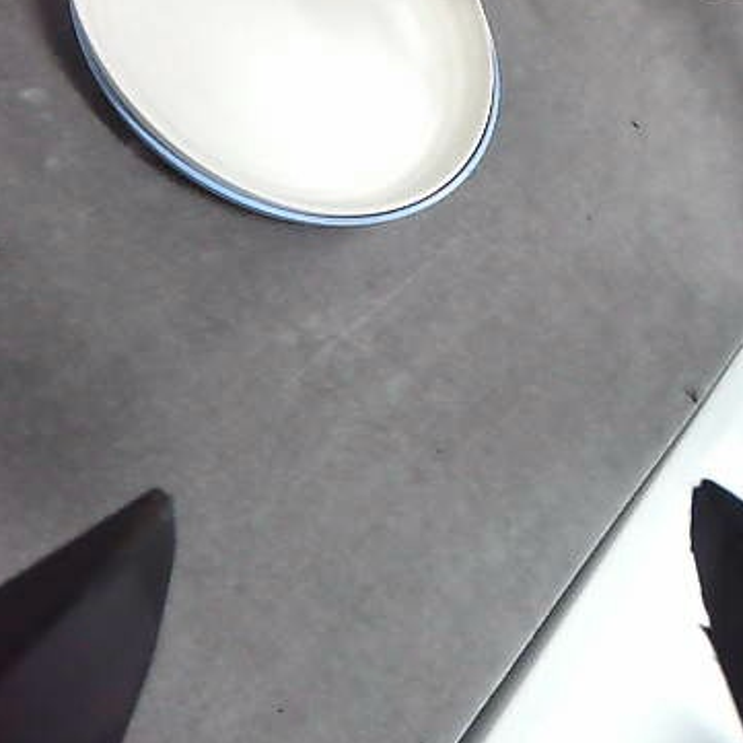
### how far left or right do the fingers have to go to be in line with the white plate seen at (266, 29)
8.1 cm left to line up with the white plate.

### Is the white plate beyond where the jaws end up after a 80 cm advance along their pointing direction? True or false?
False.

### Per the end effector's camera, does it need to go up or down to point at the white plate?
Camera frame says up.

